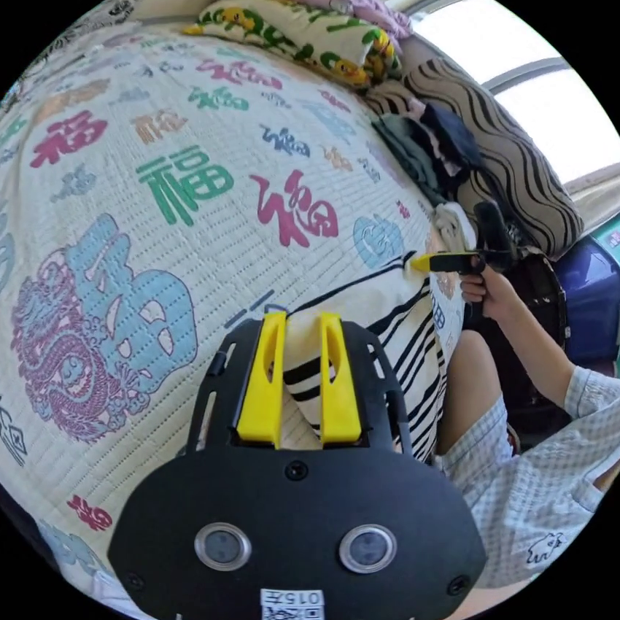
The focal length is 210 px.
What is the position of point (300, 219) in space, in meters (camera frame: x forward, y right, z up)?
(0.253, -0.011, 0.118)

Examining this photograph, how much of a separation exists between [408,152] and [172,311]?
31.64 inches

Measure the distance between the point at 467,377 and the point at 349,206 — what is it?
1.770 ft

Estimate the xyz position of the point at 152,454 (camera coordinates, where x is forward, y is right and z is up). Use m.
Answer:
(0.119, -0.137, -0.127)

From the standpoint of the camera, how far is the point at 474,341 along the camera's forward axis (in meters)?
0.507

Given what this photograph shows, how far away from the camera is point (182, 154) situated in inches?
7.07

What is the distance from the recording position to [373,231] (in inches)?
13.19

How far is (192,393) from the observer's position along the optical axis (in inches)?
5.96

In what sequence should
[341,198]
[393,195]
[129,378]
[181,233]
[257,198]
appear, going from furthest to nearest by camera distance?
[393,195]
[341,198]
[257,198]
[181,233]
[129,378]

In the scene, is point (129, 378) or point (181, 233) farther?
point (181, 233)

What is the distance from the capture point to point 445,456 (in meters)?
0.390

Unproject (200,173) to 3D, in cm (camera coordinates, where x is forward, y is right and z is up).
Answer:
(18.9, -12.7, 16.1)

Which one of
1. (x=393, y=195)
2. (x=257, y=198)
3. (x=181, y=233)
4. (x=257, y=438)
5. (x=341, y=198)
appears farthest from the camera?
(x=393, y=195)

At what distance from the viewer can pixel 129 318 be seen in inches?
5.26

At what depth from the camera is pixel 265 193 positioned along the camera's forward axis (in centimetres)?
23.2

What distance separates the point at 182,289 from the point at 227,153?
196mm

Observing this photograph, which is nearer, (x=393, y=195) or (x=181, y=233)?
(x=181, y=233)

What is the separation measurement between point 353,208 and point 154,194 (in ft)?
0.960

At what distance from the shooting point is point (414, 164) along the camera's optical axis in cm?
53.7

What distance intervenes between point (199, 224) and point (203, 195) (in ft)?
0.129

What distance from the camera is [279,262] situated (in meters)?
0.223

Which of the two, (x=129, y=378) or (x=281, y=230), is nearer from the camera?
(x=129, y=378)
